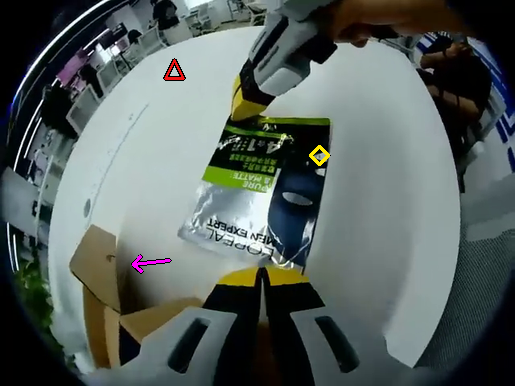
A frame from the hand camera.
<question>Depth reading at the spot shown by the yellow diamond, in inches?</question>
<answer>Roughly 6.2 inches</answer>
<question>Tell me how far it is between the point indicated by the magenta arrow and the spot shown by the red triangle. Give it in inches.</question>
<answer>Roughly 17.0 inches</answer>
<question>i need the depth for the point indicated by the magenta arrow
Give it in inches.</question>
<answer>Roughly 5.9 inches</answer>
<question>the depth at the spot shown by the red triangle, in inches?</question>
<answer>Roughly 12.0 inches</answer>
